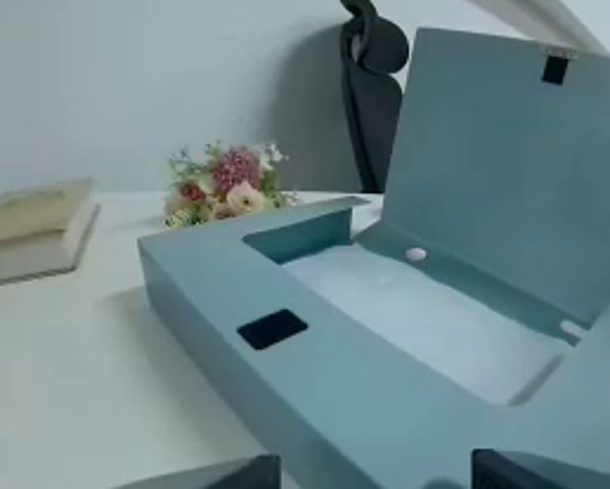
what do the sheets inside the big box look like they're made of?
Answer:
they look like plain white paper.
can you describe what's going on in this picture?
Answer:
a blue-green file box sits on a white table with some white paper inside it. behind it there's a small bunch of flowers, a book off to the left and part of a black chair against a pale wall. the dark tips of a gripper poke in at the bottom edge.
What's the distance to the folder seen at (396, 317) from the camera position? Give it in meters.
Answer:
Approximately 0.274m
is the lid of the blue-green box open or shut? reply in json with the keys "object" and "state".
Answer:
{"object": "box lid", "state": "open"}
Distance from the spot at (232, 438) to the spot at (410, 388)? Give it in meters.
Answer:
Approximately 0.104m
